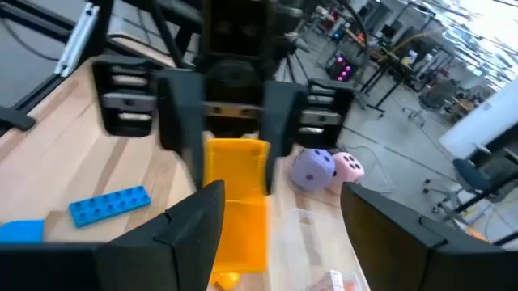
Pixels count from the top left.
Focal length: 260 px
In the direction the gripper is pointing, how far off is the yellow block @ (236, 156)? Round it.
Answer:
3 cm.
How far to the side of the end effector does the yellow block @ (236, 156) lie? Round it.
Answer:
Left: 2 cm.
